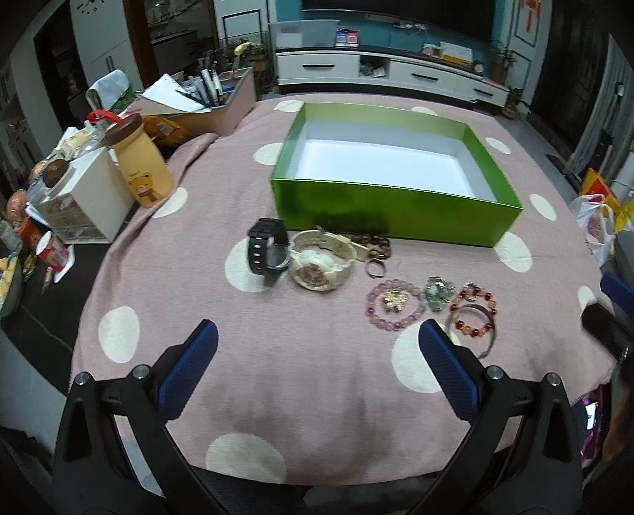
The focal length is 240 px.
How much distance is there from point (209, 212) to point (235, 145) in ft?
0.564

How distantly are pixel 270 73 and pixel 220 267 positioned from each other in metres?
1.973

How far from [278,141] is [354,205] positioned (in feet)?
0.791

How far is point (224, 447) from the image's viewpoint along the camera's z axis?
0.496 feet

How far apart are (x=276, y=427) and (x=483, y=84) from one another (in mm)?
2463

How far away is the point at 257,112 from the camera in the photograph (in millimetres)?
466

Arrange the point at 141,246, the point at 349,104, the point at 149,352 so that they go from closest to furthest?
1. the point at 149,352
2. the point at 141,246
3. the point at 349,104

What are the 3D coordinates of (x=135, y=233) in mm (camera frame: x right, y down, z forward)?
(-260, -32, 277)

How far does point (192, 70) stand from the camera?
2.419 m

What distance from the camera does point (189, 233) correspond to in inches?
10.99

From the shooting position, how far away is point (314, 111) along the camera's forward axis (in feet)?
1.101

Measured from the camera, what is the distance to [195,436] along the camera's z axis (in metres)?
0.154

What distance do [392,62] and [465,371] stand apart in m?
2.006

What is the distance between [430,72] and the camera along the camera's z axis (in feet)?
4.398

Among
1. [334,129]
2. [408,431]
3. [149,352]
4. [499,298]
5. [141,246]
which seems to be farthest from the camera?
[334,129]

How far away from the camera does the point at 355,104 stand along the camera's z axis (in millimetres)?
319

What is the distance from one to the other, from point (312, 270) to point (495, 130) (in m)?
0.646

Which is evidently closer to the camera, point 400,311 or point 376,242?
point 400,311

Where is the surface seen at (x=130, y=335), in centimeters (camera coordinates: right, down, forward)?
(-20.6, 8.8, 20.2)

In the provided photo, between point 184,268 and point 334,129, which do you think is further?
point 334,129

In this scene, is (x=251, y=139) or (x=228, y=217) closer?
(x=228, y=217)

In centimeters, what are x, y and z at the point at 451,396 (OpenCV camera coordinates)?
(5.1, 5.4, 7.2)

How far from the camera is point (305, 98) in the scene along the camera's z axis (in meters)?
0.499
